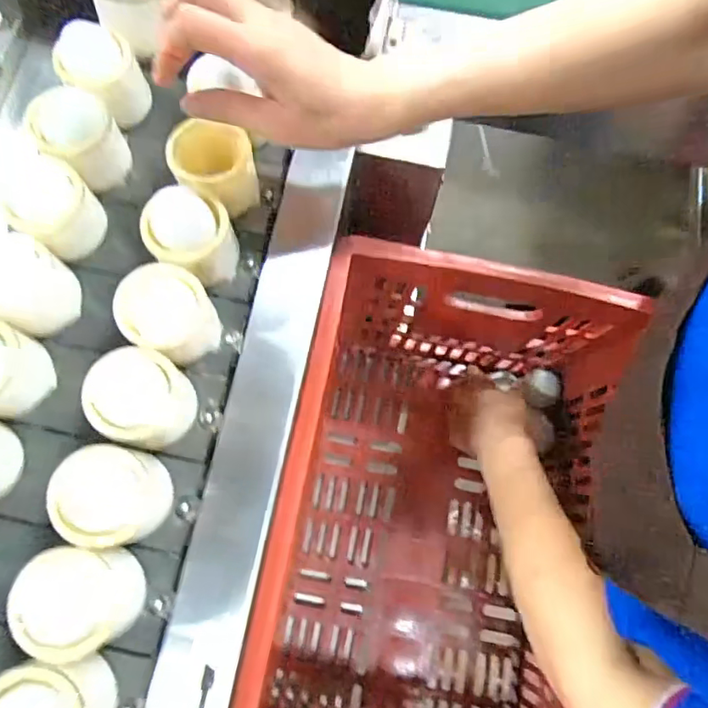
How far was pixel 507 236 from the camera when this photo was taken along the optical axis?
5.039 feet

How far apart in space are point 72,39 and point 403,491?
543 millimetres

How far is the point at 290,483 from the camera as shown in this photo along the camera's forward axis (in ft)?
1.78

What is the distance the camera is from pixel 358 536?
0.61 metres

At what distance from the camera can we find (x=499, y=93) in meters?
0.34

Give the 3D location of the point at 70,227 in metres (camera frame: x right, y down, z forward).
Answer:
(-0.217, -0.097, 0.406)

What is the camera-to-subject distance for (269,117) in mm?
335

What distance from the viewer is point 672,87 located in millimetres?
344

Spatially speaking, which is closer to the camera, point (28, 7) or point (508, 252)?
point (28, 7)

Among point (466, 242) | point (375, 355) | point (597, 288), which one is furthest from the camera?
point (466, 242)

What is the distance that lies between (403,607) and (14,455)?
1.380 ft

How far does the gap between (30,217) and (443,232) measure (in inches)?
50.05

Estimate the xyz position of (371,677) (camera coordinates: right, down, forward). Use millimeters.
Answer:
(19, 347, 570)

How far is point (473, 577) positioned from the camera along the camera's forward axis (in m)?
0.60

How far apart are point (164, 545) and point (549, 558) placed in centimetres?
26.5

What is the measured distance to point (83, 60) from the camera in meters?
0.43

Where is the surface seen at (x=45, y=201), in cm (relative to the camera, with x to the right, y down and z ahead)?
(-23.0, -11.4, 39.5)

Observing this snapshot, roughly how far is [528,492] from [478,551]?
21.2 cm

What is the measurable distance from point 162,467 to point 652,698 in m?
0.32

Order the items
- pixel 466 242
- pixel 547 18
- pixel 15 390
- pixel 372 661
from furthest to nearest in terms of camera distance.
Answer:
pixel 466 242 → pixel 372 661 → pixel 15 390 → pixel 547 18

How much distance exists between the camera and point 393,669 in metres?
0.57

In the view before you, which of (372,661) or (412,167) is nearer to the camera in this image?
(412,167)

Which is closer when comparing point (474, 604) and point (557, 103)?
point (557, 103)
